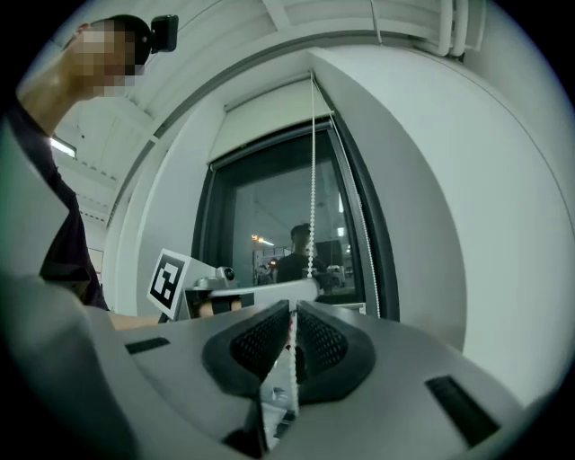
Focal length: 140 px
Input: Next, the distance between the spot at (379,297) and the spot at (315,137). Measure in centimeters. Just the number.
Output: 68
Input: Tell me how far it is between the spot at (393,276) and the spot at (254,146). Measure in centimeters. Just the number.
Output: 77
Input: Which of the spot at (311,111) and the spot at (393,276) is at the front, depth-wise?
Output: spot at (393,276)
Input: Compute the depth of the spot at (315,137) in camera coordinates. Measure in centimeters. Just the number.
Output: 55
